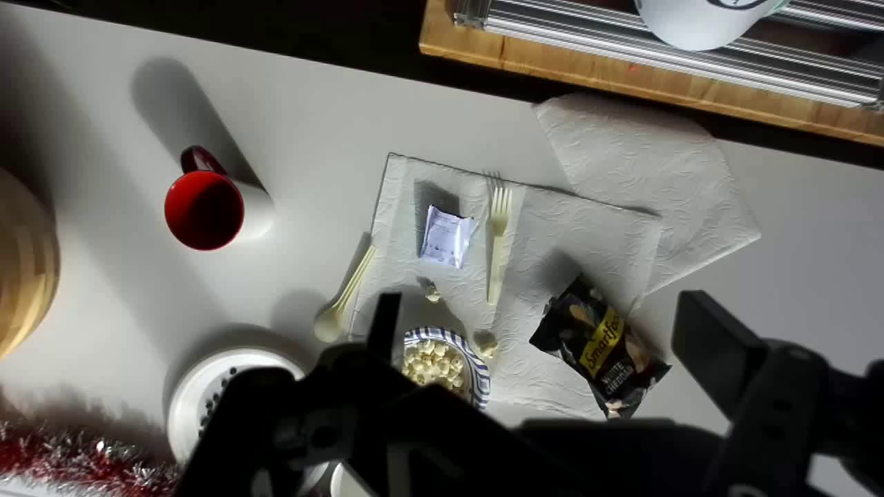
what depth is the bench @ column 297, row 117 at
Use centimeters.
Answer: Roughly 66.0 centimeters
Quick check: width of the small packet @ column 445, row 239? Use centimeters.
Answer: Roughly 5.8 centimeters
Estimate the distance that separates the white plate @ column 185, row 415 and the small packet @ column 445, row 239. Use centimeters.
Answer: Roughly 41.5 centimeters
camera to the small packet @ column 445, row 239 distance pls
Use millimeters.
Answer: Roughly 645 millimeters
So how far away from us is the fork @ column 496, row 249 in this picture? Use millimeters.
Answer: Roughly 653 millimeters
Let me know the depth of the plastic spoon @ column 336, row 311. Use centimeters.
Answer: Roughly 66.9 centimeters
